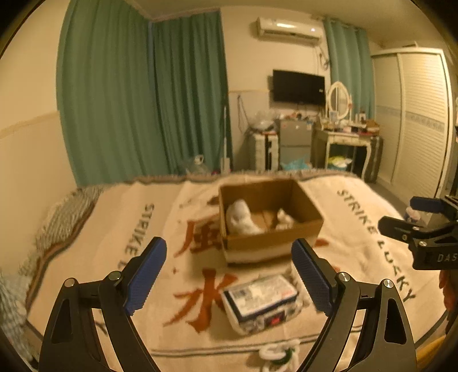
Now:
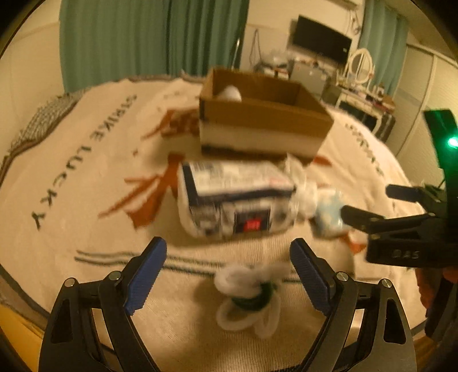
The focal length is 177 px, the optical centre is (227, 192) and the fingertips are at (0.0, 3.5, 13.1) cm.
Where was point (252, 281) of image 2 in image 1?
[281, 349]
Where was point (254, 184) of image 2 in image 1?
[272, 300]
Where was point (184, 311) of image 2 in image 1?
out of view
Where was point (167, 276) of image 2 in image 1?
[229, 356]
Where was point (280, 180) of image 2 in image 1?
[288, 292]
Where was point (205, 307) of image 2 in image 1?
[254, 368]
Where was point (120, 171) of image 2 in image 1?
[167, 287]
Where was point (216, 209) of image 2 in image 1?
[253, 320]
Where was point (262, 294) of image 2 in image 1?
[286, 355]
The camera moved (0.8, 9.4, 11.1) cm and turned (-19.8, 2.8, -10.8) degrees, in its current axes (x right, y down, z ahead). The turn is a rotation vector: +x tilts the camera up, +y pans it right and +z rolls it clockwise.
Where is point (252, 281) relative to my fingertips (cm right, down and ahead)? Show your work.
Same point in image 1: (281, 349)
Lens distortion: too large to triangulate
Estimated depth ≈ 12.5 cm
Right of the camera ≈ 2.0 cm
Down from the camera ≈ 6.9 cm
Offset = (right, down, depth) - fingertips = (2.0, 6.9, 12.5) - (0.0, 3.5, 13.1) = (2.0, 3.4, -0.6) cm
Would the fingertips close on that exact spot? no
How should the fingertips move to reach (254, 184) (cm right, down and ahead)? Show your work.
Same point in image 1: (272, 300)
Lens distortion: too large to triangulate
Estimated depth ≈ 16.0 cm
Right of the camera = (x - centre x) * depth / focal length = (254 - 227) * 16.0 / 177 = 2.4 cm
Down from the camera = (y - centre y) * depth / focal length = (184 - 192) * 16.0 / 177 = -0.7 cm
Offset = (right, down, depth) - fingertips = (2.4, -0.7, 16.0) - (0.0, 3.5, 13.1) = (2.4, -4.2, 2.9) cm
Would the fingertips close on that exact spot? no
